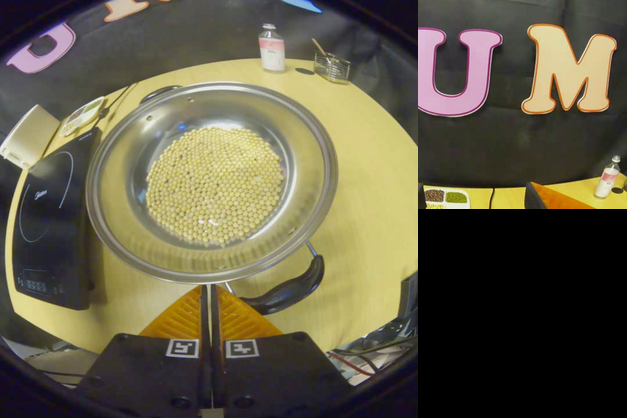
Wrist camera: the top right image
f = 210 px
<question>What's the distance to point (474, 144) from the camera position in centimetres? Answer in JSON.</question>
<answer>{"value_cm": 62.4}</answer>
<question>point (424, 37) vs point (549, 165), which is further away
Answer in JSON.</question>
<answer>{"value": "point (549, 165)"}</answer>
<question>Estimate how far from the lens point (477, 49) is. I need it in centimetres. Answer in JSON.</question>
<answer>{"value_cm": 55.4}</answer>
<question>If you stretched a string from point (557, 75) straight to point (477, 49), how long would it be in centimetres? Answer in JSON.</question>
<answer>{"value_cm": 26.4}</answer>
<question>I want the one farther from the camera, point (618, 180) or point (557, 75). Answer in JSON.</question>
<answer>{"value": "point (618, 180)"}</answer>
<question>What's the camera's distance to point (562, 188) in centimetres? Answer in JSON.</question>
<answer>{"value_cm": 72.7}</answer>
